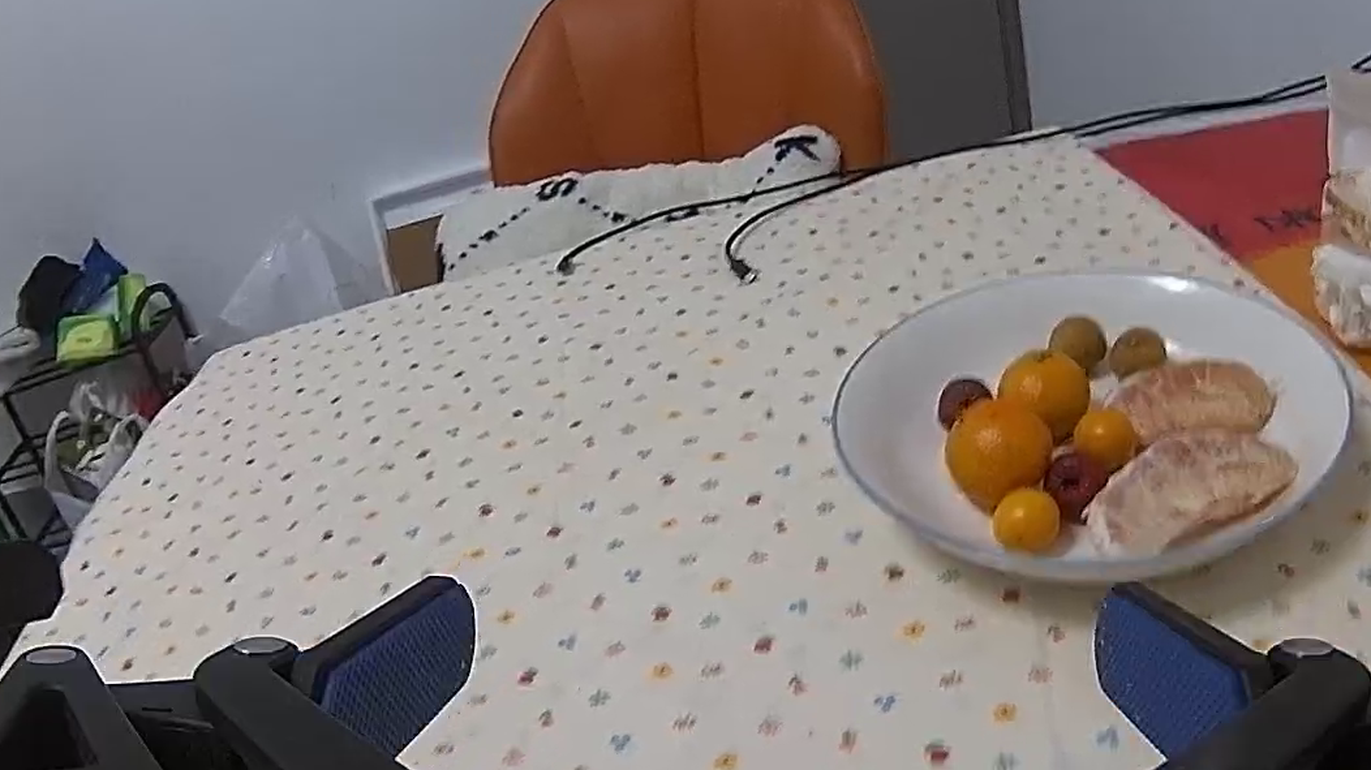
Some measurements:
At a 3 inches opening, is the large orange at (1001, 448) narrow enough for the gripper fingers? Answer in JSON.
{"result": true}
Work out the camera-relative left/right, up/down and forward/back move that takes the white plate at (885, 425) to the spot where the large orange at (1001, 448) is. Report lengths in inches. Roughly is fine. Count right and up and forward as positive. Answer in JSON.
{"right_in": 2, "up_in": 0, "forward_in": -2}
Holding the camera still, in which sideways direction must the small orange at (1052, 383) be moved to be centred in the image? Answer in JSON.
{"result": "left"}
